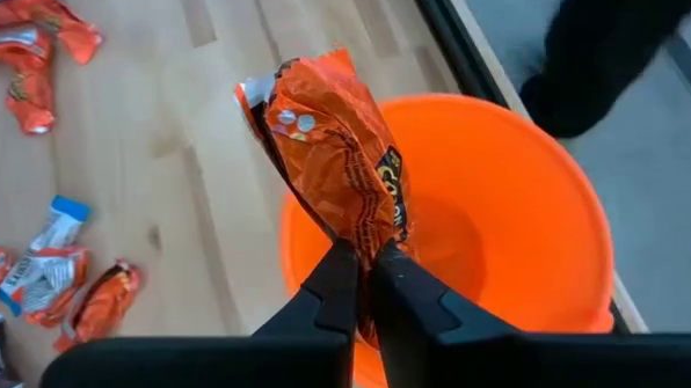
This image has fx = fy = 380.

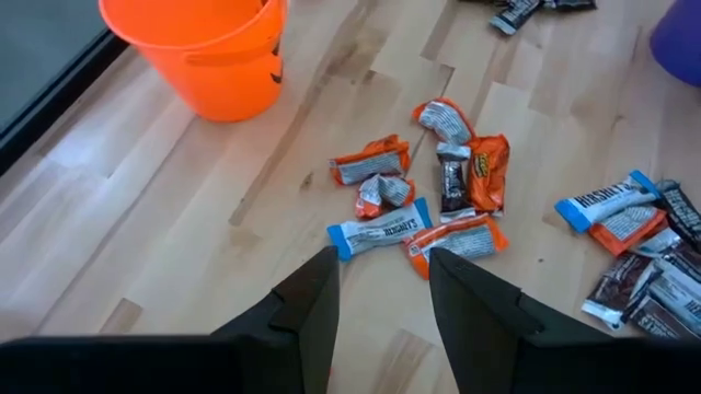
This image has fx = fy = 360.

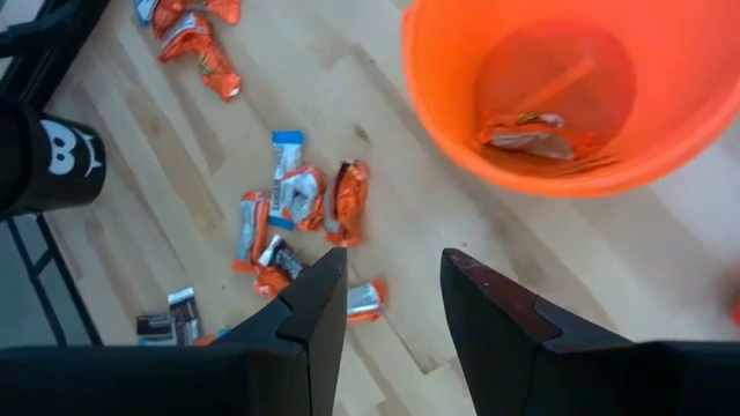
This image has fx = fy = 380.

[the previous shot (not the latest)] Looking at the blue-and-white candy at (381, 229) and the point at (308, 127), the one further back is the point at (308, 127).
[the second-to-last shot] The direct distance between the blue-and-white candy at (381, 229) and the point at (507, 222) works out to 11.9 cm.
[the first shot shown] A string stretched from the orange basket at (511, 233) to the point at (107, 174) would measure 31.5 cm.
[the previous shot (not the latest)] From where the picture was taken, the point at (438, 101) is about 35.4 cm away.
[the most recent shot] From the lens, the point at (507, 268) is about 28.8 cm away.
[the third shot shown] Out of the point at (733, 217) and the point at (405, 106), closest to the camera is the point at (733, 217).
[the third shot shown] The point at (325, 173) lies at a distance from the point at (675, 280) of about 27.5 cm.
